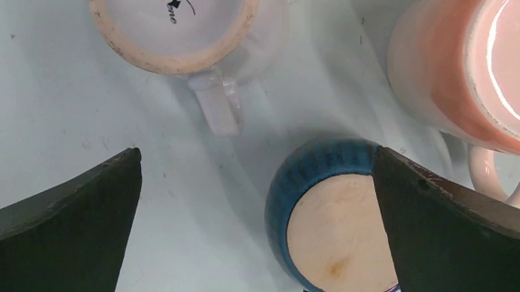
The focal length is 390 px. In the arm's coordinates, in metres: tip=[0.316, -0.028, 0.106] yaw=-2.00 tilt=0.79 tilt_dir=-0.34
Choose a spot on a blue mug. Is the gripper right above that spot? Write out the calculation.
Blue mug: pixel (327, 236)
Where the gripper would land: (272, 126)
Error right in the image ≈ 0.029 m
Error up in the image ≈ -0.045 m
Image right, in the arm's axes = (cos(yaw), sin(yaw)) = (cos(-2.00), sin(-2.00)) = (-0.416, -0.909)
Image up, in the arm's axes = (-sin(yaw), cos(yaw)) = (0.909, -0.416)
Move = error right · image right + error up · image up = 0.029 · (-0.416, -0.909) + (-0.045) · (0.909, -0.416) = (-0.053, -0.008) m
Target = tip + move = (0.316, -0.028) + (-0.053, -0.008) = (0.263, -0.036) m
Length of the move = √((-0.053)² + (-0.008)²) = 0.054 m
Lined up (within 0.02 m)? 0.054 ≥ 0.02, so no
